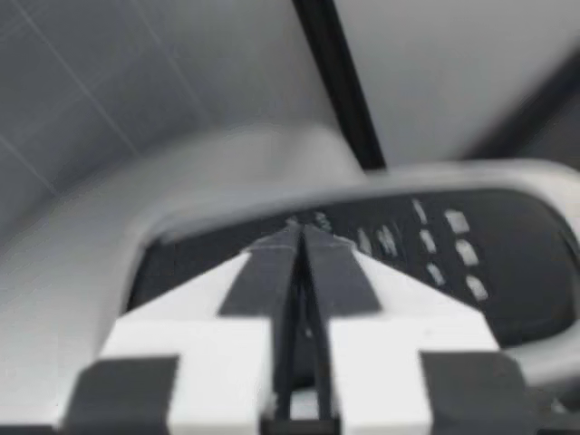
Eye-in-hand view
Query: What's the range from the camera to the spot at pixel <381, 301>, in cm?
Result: 7.5
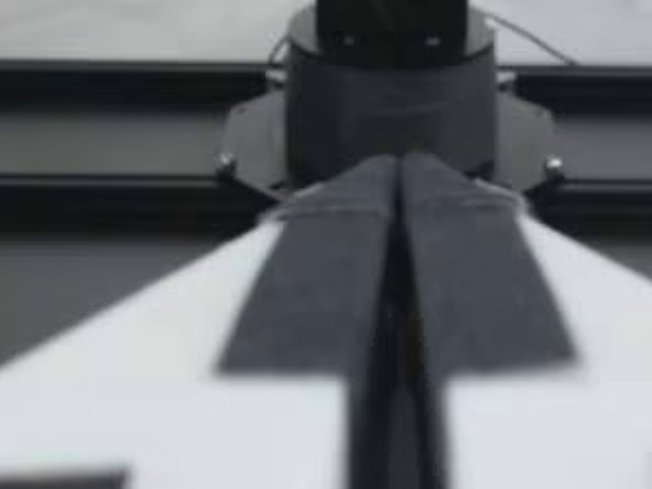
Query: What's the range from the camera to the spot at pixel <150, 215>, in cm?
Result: 79.0
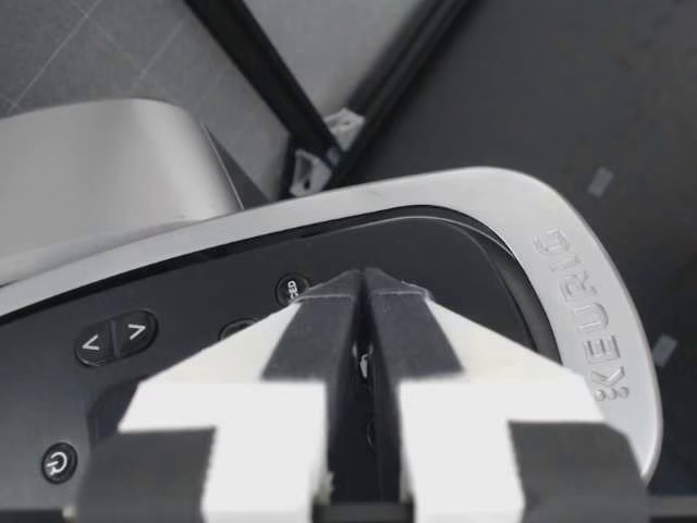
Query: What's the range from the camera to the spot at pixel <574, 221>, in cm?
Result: 17.6
